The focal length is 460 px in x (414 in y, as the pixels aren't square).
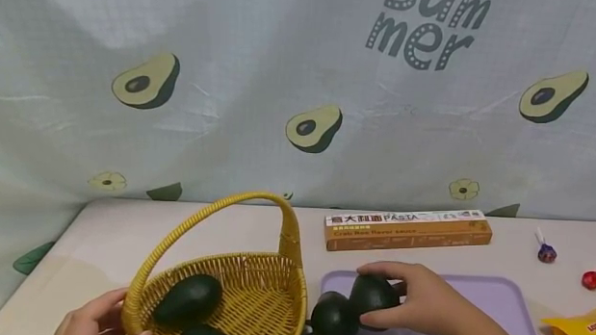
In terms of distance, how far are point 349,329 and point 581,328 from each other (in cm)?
30.2

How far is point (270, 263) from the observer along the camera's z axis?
2.155 ft

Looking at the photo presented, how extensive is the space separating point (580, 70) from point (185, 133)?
0.596 metres

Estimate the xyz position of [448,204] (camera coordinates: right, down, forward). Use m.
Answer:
(0.276, 0.074, 0.815)

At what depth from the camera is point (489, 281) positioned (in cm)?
66.9

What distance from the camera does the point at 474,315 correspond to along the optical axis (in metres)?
0.458

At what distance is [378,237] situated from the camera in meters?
0.717

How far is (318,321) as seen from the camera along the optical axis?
568 mm

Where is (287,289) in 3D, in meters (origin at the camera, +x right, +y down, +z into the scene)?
(-0.016, 0.197, 0.660)

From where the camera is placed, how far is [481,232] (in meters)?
0.724

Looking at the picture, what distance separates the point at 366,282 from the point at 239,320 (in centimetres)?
18.4

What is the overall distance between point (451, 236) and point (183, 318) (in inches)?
16.81

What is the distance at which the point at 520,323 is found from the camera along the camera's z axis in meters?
0.589

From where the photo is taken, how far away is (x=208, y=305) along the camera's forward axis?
1.980 feet

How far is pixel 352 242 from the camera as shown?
0.720 m

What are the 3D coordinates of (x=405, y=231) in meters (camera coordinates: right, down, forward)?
(0.174, 0.115, 0.729)

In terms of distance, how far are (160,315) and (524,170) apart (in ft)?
2.038
